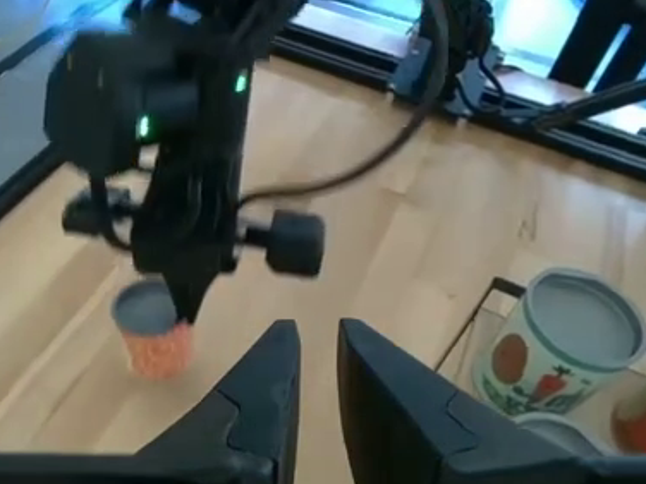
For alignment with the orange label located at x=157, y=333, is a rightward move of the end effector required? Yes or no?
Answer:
no
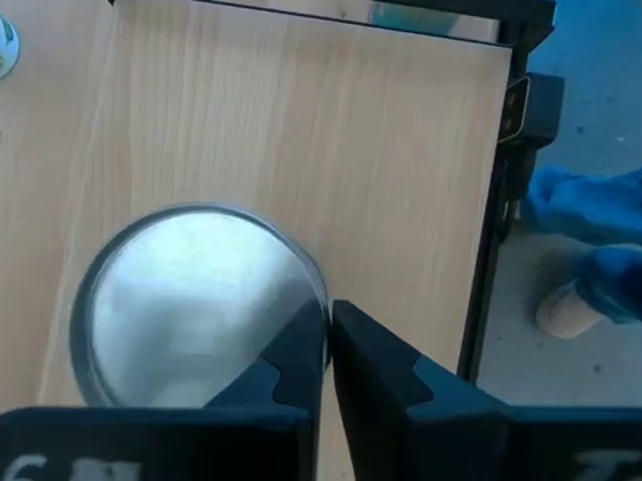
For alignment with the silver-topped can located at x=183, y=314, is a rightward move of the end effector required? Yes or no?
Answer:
no
